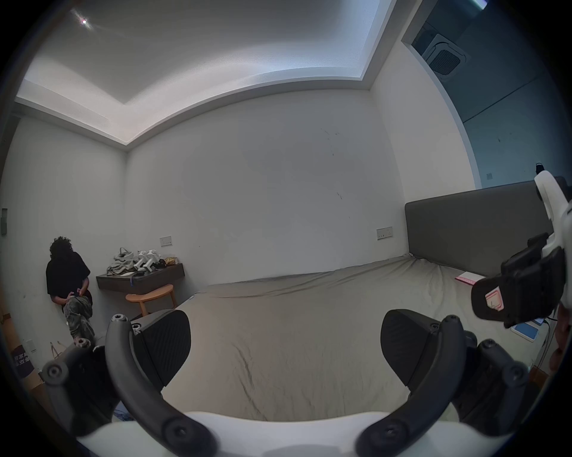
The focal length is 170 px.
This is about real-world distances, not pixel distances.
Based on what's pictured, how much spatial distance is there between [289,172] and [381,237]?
1044mm

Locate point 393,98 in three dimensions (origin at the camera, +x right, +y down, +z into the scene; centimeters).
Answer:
(101.7, -124.4, 106.7)

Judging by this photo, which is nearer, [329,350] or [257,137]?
[329,350]

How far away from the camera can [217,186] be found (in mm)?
1487

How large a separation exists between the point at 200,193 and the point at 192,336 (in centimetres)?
129.0

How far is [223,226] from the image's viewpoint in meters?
1.494

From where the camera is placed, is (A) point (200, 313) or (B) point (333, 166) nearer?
(A) point (200, 313)

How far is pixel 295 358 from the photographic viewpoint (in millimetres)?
487

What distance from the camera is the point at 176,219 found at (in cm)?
152.1

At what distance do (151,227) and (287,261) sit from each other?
5.218 feet

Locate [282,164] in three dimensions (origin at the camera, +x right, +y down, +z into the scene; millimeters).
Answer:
(-34, -580, 1454)

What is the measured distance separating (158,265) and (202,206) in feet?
2.374

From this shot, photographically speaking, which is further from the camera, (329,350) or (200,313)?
(200,313)

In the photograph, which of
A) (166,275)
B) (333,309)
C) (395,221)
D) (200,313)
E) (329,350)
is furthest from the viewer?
(395,221)

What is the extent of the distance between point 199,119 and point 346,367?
2.318 m

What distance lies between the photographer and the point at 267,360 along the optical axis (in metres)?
0.490

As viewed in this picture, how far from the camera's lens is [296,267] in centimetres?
147.1

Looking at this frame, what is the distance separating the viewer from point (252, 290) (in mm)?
1257

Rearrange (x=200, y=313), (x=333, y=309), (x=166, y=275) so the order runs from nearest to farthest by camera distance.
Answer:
(x=333, y=309) < (x=200, y=313) < (x=166, y=275)

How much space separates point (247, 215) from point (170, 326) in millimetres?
1454

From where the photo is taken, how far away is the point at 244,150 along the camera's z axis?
1467 mm

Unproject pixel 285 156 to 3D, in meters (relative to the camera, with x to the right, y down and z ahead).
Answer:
(-0.005, -0.662, 1.450)

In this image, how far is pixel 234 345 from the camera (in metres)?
0.591
